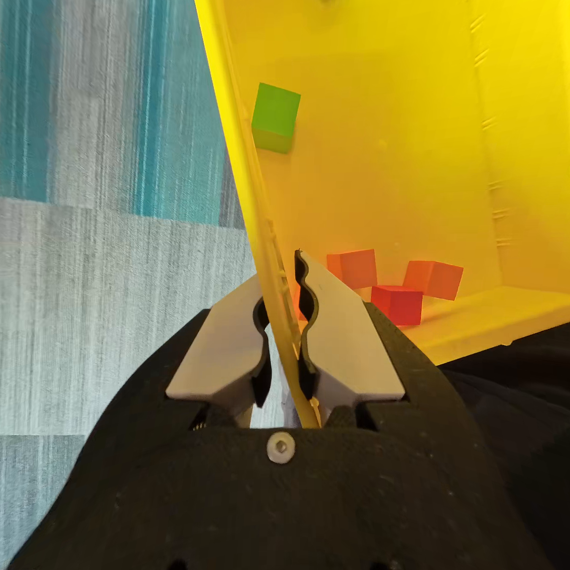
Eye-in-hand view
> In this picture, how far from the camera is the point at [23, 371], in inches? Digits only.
36.8
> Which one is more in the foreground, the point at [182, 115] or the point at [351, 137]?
point at [351, 137]
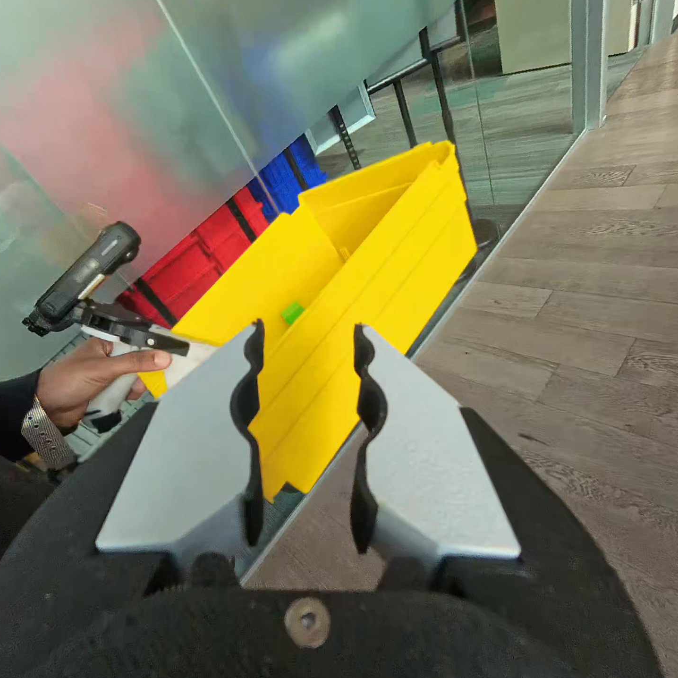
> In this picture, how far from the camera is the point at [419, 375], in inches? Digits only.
4.1
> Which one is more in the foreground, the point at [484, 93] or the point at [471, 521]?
point at [471, 521]
